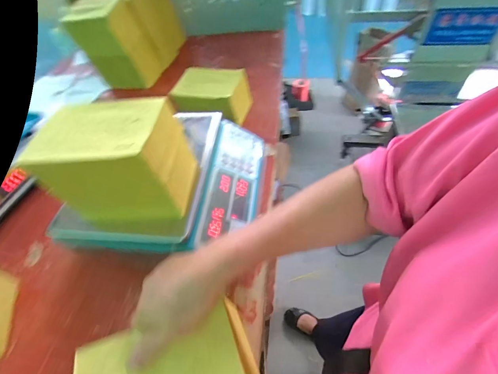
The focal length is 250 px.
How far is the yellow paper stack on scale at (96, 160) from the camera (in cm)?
37.2
